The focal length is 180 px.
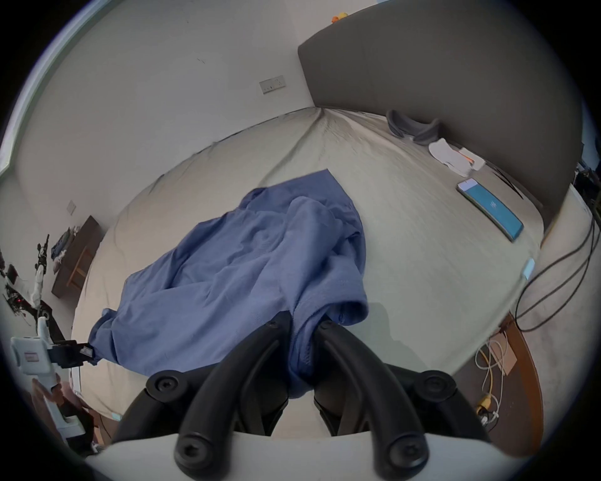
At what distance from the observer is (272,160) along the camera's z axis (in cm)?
52.2

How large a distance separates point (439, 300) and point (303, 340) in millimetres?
183

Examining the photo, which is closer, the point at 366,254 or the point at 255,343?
the point at 255,343

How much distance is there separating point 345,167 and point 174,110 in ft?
4.259

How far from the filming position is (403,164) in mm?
340

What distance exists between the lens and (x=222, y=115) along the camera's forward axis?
0.986m

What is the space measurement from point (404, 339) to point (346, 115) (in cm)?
90.4

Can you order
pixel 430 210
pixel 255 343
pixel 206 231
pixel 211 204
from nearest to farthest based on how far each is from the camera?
pixel 255 343
pixel 430 210
pixel 206 231
pixel 211 204

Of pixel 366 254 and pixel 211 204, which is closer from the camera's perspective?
pixel 366 254

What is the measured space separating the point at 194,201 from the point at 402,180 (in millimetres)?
590

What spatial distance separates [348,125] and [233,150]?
55.0 centimetres

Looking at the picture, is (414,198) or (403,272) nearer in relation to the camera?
(403,272)

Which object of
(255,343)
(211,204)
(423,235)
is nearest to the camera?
(255,343)

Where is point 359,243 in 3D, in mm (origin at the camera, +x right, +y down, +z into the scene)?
(77, 3, 226)

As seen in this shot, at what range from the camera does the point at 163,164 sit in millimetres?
1029

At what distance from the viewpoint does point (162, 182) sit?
0.924 meters

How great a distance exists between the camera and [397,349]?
0.491 feet

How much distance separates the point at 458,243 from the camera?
19.6 cm

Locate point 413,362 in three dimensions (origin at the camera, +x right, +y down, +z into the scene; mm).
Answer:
(120, 128, 134)

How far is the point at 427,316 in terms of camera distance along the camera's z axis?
6.26 inches

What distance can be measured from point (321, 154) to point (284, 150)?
0.521 feet

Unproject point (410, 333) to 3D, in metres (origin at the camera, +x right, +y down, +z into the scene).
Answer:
(0.121, 0.102, 0.155)

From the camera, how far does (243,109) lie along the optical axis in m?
1.013
